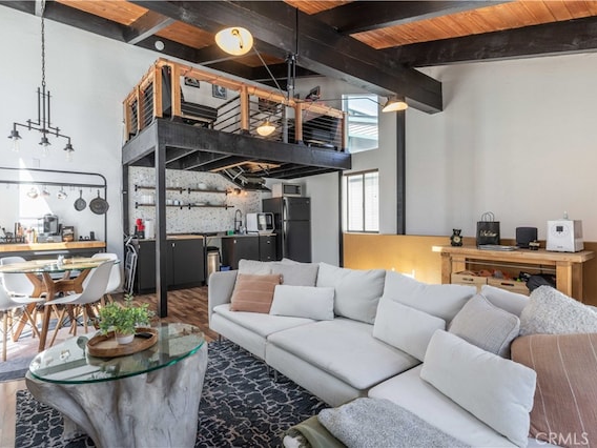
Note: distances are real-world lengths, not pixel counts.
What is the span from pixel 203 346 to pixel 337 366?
857 mm

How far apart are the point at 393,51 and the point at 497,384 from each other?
4.07m

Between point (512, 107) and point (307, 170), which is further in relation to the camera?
point (307, 170)

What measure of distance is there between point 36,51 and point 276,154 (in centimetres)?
432

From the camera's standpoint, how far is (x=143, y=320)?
2.04 metres

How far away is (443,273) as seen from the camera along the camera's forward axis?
4.56 metres

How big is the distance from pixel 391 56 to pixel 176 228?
5114 millimetres

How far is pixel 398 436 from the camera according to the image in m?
1.23

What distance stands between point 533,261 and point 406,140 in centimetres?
289

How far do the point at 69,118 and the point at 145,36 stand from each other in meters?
1.92

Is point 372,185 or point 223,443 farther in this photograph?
point 372,185

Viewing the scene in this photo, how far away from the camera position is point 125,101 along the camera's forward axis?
5924 millimetres

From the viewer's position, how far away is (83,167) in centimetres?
581

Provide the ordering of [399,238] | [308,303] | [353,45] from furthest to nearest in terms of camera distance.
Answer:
[399,238], [353,45], [308,303]

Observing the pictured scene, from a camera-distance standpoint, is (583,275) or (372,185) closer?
(583,275)

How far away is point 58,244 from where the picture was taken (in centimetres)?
520

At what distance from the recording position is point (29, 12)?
530cm

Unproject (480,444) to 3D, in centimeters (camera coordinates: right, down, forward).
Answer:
(70, 85, 125)

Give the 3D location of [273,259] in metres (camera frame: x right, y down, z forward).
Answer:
(-0.57, 0.82, 7.64)

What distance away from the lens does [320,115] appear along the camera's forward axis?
6302 mm

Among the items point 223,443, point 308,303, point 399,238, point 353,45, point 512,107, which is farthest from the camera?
point 399,238

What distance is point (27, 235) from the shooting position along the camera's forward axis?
5213 mm

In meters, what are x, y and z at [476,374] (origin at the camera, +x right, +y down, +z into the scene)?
(0.78, 0.66, 1.43)
